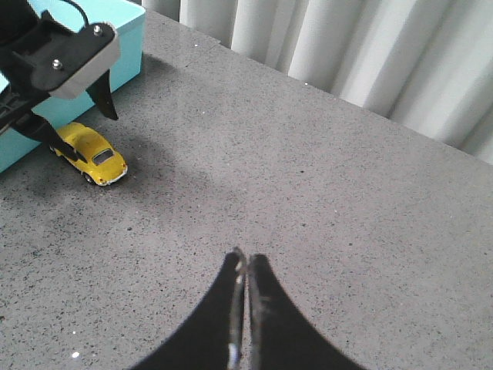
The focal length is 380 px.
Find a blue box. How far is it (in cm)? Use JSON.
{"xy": [124, 15], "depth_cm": 56.0}
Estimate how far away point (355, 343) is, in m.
0.372
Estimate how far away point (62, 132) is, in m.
0.455
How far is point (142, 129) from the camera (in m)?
0.523
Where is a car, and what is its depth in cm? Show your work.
Pixel: (102, 165)
Edge pixels: (77, 168), (103, 137)
Size in pixels = √((103 - 77)² + (168 - 137)²) = 40 px
Physical size ≈ 4.7 cm
Distance from the camera = focal length · physical size / size in pixels = 380 · 4.7 / 40 = 44.6 cm
